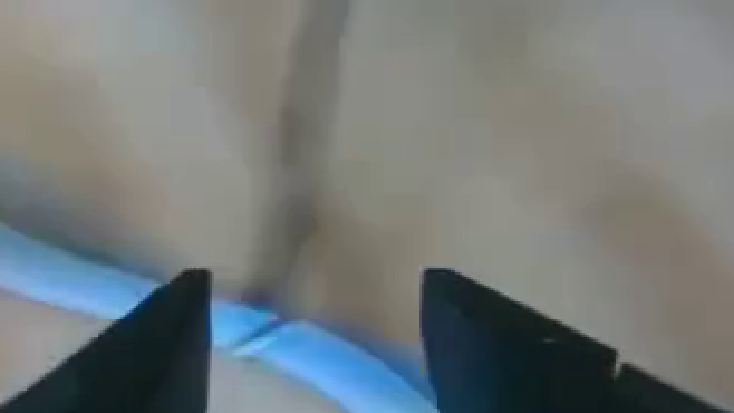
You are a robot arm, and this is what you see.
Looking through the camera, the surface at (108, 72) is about 0.207 m away.
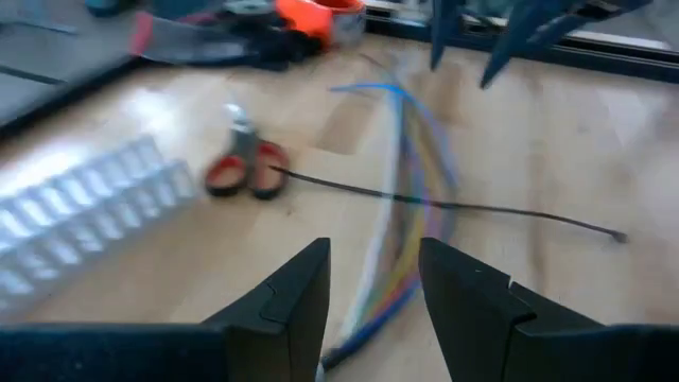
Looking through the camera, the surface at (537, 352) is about 0.052 m away.
